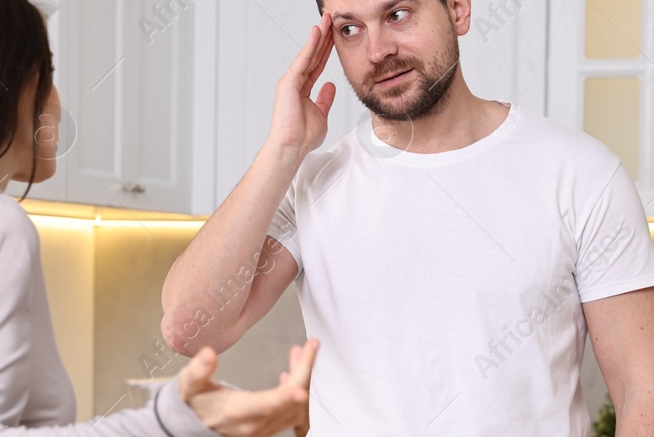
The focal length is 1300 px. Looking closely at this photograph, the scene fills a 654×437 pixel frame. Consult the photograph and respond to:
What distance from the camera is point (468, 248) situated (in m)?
1.46

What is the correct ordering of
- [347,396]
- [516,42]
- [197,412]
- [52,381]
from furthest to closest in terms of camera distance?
1. [516,42]
2. [347,396]
3. [52,381]
4. [197,412]

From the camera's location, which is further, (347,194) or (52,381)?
(347,194)

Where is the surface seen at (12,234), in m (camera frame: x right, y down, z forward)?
(-0.21, 0.01, 0.87)

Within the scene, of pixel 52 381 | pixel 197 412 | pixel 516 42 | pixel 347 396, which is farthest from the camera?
pixel 516 42

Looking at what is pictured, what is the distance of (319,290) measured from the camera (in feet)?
4.98

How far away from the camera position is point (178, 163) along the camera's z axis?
9.23ft

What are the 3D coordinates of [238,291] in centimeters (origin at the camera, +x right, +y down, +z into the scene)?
(-10, 8, 151)

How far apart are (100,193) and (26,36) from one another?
4.87 feet

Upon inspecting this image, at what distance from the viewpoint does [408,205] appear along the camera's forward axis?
1.49 metres

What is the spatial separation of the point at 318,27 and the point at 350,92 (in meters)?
1.25

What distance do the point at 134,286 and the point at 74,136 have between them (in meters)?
0.91

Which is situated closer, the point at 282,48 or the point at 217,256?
the point at 217,256

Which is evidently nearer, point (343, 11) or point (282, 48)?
point (343, 11)

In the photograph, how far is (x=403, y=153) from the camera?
60.7 inches

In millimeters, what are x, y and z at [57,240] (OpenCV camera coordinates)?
(-638, 50, 3046)

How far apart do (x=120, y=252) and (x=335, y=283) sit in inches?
70.7

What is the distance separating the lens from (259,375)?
3.11m

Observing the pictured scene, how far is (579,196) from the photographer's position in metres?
1.48

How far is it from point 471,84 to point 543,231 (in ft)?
4.30

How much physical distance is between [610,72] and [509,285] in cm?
142

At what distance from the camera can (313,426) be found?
1.52 m

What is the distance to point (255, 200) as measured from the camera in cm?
148
